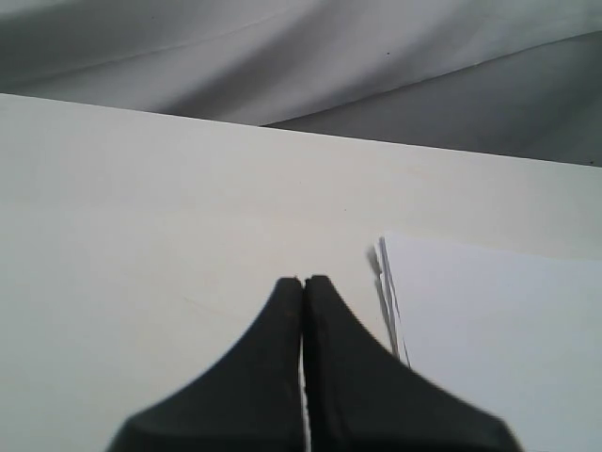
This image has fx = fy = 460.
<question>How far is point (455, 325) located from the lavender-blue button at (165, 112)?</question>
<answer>I can't answer that: there isn't a lavender-blue button in the photo.</answer>
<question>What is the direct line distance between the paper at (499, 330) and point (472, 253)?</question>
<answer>0.100 m</answer>
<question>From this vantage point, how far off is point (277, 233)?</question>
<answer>0.450 m</answer>
